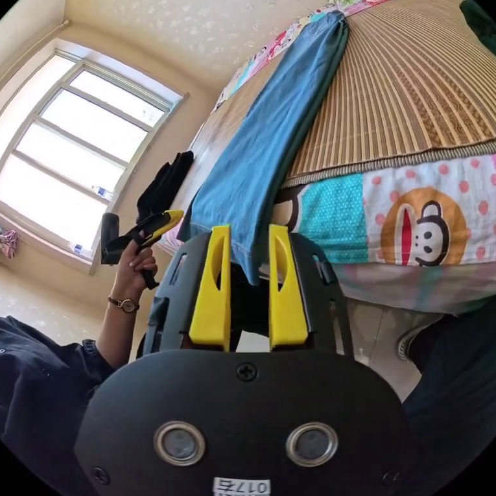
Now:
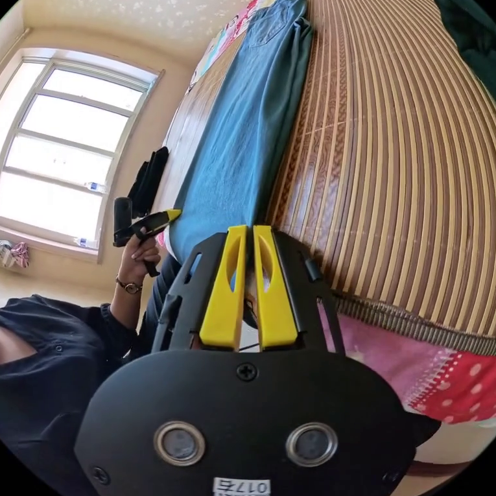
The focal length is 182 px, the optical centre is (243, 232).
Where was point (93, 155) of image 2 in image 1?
[106, 162]
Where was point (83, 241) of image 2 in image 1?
[78, 247]
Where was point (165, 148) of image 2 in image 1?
[190, 152]
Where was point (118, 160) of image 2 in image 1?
[132, 170]
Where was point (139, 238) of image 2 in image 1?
moved
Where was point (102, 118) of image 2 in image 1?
[122, 127]
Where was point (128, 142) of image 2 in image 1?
[144, 155]
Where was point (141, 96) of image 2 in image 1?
[163, 114]
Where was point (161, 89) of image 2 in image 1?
[184, 110]
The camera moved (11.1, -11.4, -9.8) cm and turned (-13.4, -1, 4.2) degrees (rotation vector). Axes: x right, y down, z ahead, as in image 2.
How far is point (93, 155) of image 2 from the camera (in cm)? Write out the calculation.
Match in image 1: (106, 162)
Lens distortion: too large to triangulate
Estimated depth ≈ 117.7 cm
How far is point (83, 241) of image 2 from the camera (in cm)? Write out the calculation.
Match in image 1: (78, 247)
Lens distortion: too large to triangulate
Estimated depth ≈ 115.1 cm
